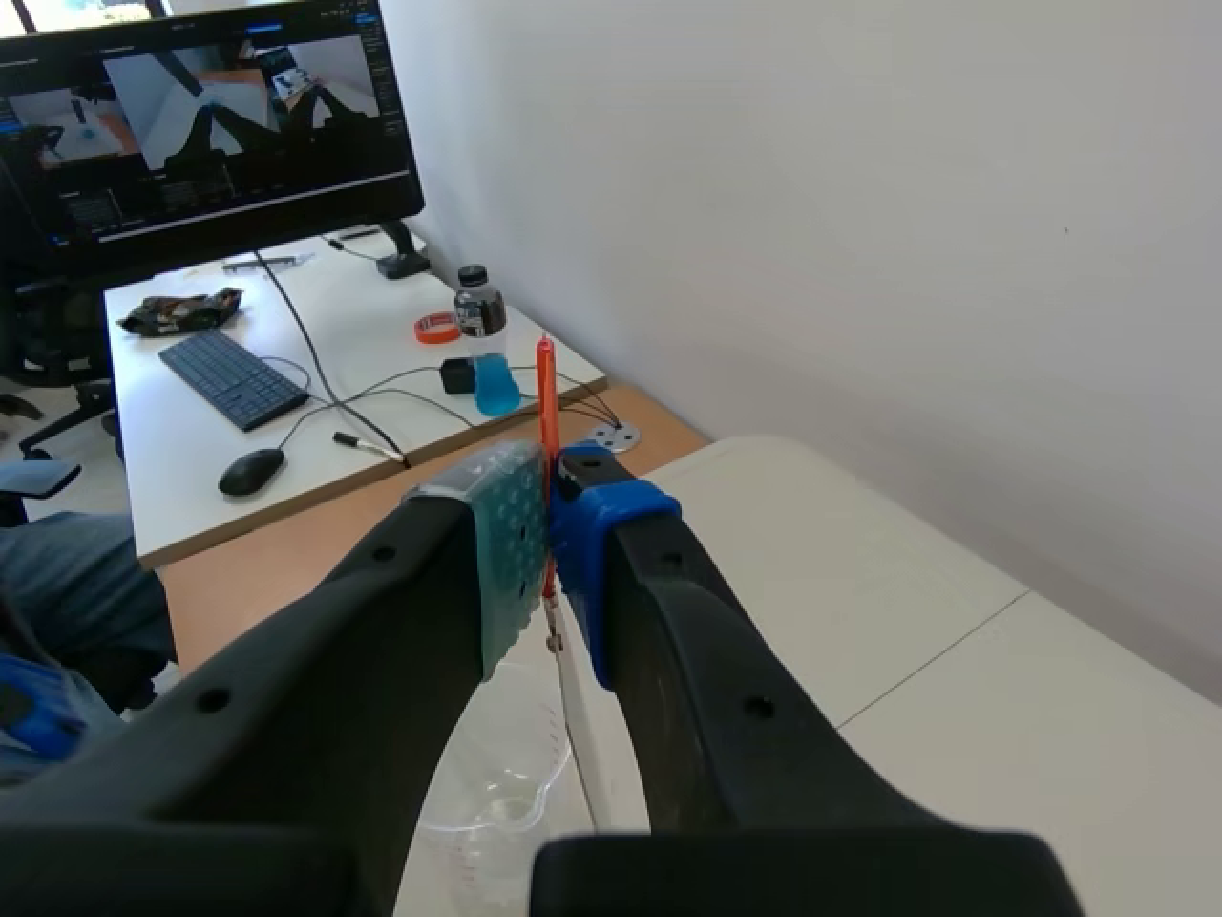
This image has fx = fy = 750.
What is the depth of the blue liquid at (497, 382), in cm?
114.4
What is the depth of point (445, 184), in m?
1.54
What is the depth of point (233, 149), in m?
1.24
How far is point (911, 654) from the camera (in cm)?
48.9
